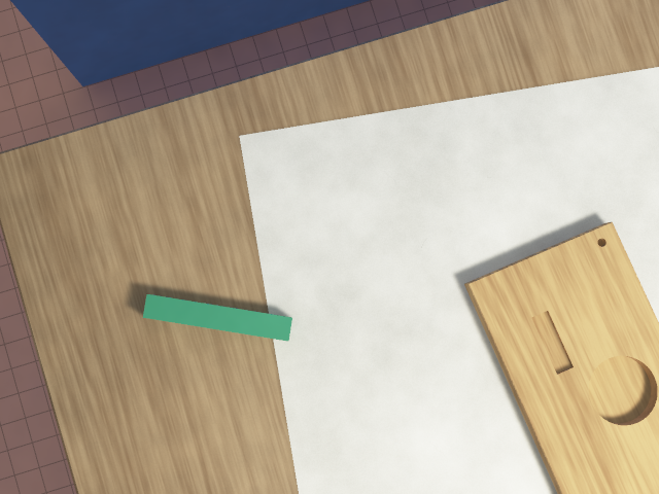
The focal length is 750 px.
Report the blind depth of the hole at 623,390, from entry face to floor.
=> About 9 mm.
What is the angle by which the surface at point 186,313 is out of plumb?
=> About 90 degrees.
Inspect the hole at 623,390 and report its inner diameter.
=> About 45 mm.
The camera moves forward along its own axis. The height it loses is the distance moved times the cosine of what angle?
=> About 7 degrees.
